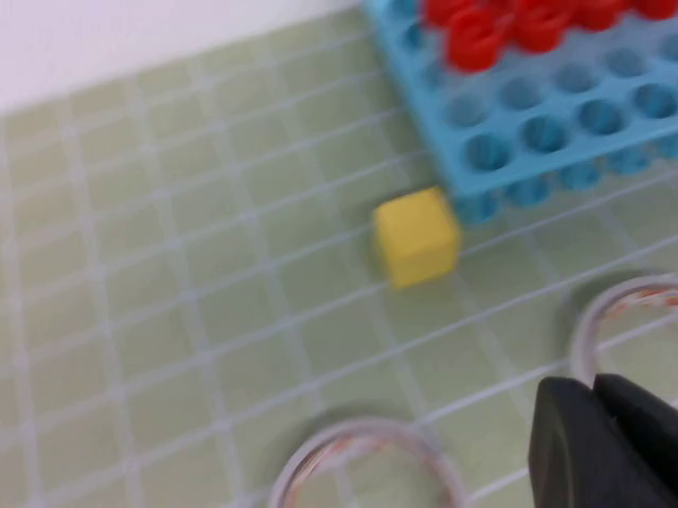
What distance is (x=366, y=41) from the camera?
0.558 meters

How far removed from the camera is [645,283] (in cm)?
39.8

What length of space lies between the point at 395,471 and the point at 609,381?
0.825 feet

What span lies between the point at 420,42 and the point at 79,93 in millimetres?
291

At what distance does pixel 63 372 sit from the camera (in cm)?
39.7

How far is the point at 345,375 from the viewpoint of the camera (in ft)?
1.246

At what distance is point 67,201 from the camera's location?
47.8 centimetres

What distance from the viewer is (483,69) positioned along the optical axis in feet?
1.196

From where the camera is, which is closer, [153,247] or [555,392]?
[555,392]

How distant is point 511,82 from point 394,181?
105 mm

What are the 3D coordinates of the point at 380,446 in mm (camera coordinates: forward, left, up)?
(354, -22, -100)

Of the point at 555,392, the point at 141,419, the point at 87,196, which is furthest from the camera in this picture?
the point at 87,196

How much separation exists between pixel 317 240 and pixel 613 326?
0.194 metres

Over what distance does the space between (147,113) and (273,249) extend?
18.1cm

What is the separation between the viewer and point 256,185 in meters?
0.473

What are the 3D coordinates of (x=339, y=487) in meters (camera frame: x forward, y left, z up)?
(0.342, 0.001, -0.119)

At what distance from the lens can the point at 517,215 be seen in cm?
43.7

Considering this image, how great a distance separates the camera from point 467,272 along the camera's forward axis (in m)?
0.415

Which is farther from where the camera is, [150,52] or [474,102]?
[150,52]

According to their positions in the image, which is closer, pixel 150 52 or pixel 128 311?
pixel 128 311

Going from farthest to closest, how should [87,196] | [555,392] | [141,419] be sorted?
[87,196] → [141,419] → [555,392]

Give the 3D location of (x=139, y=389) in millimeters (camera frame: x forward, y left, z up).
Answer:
(386, 120, -75)

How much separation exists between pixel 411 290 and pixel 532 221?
0.098 metres
